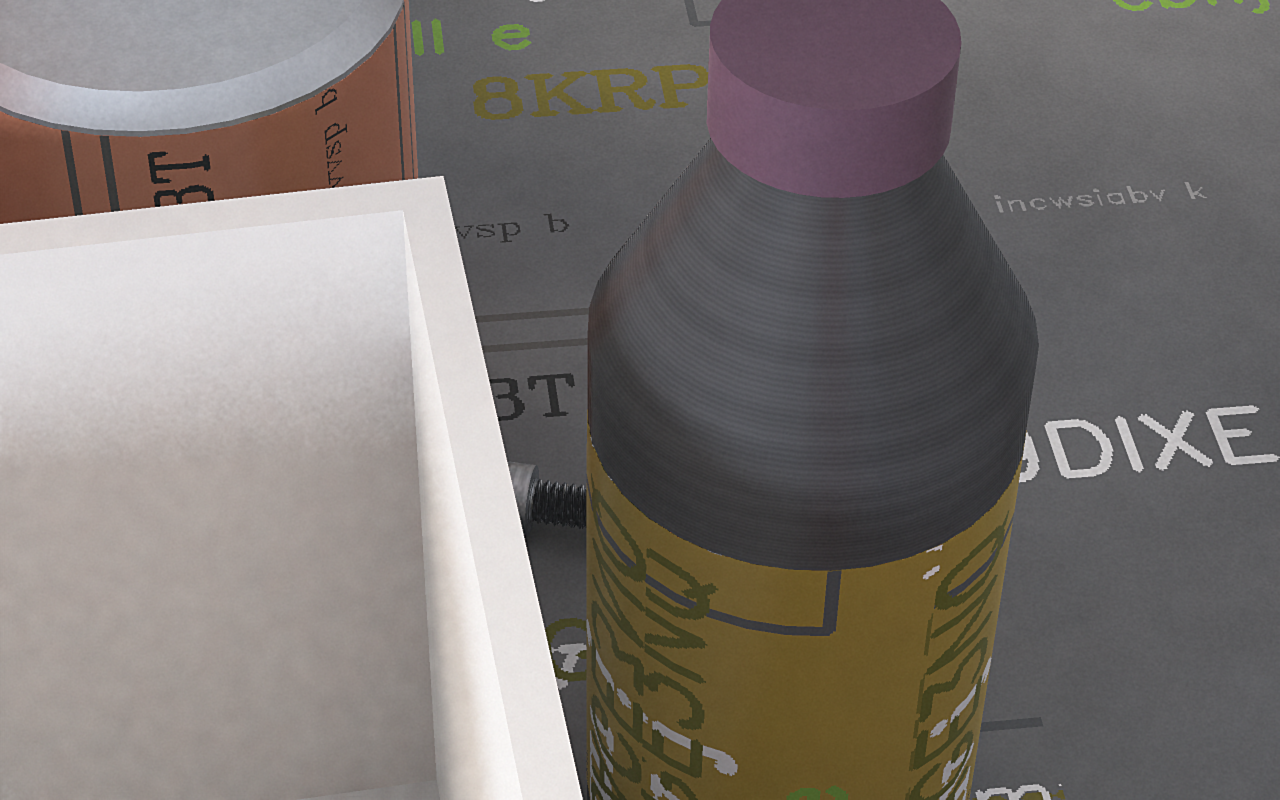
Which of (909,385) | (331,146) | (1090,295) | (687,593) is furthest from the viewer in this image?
(1090,295)

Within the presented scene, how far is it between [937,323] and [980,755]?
0.128 metres

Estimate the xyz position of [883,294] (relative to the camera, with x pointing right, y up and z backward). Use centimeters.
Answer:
(3.0, 1.3, -32.9)

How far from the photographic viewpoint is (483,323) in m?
0.515

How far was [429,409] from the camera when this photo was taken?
347 millimetres

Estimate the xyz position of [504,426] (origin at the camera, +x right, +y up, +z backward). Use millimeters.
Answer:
(-25, -5, -495)

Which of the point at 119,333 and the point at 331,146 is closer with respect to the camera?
the point at 119,333

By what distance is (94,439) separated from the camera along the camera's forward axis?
1.206ft

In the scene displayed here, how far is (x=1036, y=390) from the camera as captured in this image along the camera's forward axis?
1.652 feet

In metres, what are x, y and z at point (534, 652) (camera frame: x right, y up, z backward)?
(-0.012, -0.028, -0.296)

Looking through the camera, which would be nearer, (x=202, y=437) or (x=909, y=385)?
(x=909, y=385)

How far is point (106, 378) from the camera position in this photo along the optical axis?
361mm

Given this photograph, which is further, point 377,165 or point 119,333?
point 377,165

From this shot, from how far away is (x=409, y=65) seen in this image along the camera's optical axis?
420 millimetres

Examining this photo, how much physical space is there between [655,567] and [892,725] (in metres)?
0.042

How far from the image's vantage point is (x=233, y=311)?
0.357m

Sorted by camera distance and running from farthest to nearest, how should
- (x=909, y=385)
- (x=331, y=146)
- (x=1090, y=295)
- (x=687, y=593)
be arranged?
1. (x=1090, y=295)
2. (x=331, y=146)
3. (x=687, y=593)
4. (x=909, y=385)

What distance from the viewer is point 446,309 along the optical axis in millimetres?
337

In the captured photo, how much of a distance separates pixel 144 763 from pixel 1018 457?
0.147 m

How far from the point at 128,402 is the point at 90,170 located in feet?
0.143

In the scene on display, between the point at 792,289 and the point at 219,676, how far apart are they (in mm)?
125

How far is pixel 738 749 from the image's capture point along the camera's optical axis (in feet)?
1.215

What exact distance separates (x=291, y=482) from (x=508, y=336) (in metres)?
0.136
